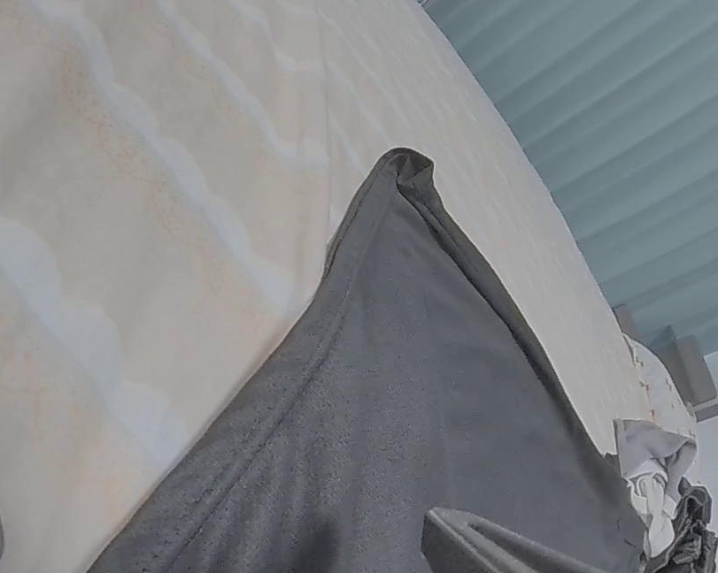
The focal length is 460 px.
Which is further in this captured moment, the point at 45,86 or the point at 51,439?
the point at 45,86

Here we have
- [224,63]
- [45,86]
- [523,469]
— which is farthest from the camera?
[523,469]

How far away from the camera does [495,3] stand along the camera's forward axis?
1396 millimetres

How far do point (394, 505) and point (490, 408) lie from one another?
14.0cm

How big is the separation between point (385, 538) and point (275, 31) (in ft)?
0.962

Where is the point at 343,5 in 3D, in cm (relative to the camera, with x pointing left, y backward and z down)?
(0.2, -46.9, -30.7)

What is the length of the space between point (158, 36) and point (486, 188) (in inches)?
18.35

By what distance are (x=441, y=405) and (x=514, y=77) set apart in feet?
5.100

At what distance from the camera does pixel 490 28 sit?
1.443 m

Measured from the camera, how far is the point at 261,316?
0.160 m

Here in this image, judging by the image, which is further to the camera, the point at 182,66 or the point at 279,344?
the point at 182,66

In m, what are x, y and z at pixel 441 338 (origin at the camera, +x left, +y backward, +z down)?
(-0.047, -0.267, 0.029)

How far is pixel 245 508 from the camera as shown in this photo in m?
0.117

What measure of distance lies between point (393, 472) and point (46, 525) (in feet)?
0.428

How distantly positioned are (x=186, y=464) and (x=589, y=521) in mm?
448

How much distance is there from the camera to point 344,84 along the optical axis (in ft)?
1.103

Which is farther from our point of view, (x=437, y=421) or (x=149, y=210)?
(x=437, y=421)

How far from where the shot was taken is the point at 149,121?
0.502ft

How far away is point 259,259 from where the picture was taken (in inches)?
6.77

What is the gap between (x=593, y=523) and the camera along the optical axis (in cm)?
42.8

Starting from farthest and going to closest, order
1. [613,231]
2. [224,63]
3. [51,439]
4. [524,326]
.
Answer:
[613,231], [524,326], [224,63], [51,439]

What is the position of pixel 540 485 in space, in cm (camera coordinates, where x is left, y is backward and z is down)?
(-13.8, -32.6, 14.0)

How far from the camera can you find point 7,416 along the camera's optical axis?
0.078 m
